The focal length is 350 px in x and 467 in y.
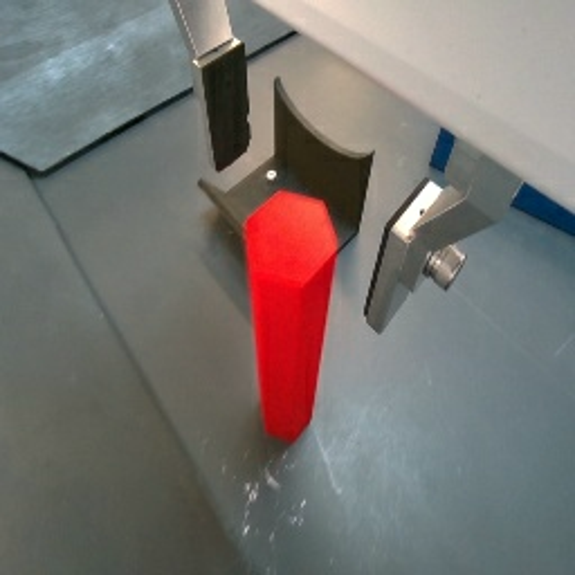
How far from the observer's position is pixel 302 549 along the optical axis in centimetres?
22.9

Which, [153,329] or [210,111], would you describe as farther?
[153,329]

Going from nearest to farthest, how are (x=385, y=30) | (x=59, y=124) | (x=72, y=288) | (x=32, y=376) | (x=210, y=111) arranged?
(x=385, y=30) → (x=210, y=111) → (x=32, y=376) → (x=72, y=288) → (x=59, y=124)

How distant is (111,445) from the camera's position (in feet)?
0.710

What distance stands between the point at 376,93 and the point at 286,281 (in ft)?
1.293

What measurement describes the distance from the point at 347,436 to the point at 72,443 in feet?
0.595

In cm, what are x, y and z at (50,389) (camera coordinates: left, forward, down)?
(14.6, 21.9, 4.9)

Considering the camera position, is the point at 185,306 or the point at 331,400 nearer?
the point at 331,400

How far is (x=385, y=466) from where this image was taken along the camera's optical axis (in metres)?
0.252

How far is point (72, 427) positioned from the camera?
21.1 centimetres

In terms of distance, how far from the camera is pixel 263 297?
152mm

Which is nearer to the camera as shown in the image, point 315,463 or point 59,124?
point 315,463

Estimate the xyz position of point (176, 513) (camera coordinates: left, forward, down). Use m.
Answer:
(0.064, 0.212, 0.103)

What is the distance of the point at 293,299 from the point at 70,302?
224mm

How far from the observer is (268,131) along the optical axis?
16.76 inches

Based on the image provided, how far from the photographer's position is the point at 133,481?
20.9 centimetres

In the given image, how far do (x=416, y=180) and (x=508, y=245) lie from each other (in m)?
0.104

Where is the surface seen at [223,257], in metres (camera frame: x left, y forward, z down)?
(0.055, 0.338, -0.022)

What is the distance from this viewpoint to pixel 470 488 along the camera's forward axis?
0.245 meters

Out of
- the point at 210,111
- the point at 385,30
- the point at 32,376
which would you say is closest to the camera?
the point at 385,30

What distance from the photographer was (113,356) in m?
0.270

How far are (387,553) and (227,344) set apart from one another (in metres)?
0.163

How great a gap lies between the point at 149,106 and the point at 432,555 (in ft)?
1.474
